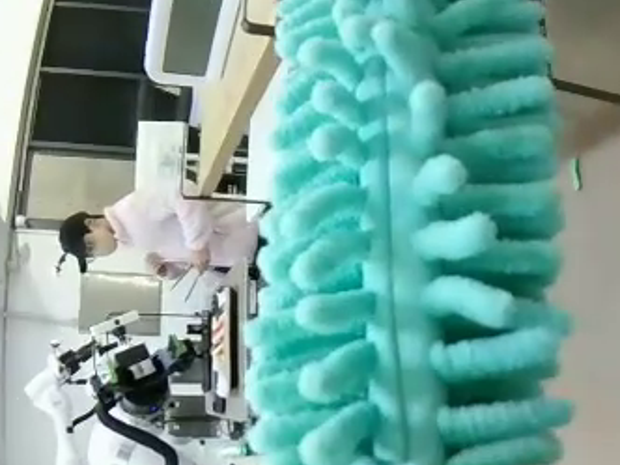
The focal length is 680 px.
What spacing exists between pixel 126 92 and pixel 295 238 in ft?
18.360

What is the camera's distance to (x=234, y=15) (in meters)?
0.543

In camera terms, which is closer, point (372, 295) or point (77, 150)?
point (372, 295)

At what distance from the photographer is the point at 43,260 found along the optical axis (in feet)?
16.624

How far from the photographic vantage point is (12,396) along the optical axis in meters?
4.875

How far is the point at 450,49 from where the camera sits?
132 mm

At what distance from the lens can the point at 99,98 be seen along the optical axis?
529.8 centimetres

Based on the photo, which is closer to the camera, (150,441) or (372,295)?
(372,295)

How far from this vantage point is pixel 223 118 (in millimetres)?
572

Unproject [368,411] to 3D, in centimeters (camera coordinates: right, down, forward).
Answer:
(1.0, 3.1, 11.4)

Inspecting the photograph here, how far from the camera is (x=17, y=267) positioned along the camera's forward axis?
16.367ft

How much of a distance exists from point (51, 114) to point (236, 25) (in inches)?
201.01

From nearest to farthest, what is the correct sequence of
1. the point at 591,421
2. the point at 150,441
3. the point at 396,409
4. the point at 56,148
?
1. the point at 396,409
2. the point at 591,421
3. the point at 150,441
4. the point at 56,148

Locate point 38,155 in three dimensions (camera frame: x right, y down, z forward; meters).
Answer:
(-2.208, -0.627, 5.155)

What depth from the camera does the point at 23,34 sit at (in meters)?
4.796

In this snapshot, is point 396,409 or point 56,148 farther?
point 56,148

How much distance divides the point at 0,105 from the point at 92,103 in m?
0.788

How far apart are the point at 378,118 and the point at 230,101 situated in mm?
437

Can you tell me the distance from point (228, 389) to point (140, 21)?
3.838 meters

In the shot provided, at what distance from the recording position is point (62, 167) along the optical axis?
5.221 m

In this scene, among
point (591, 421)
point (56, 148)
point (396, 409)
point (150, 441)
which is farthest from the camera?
point (56, 148)

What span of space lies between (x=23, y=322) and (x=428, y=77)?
5.410m

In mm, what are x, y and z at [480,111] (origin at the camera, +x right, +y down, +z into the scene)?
(32, -23, 124)
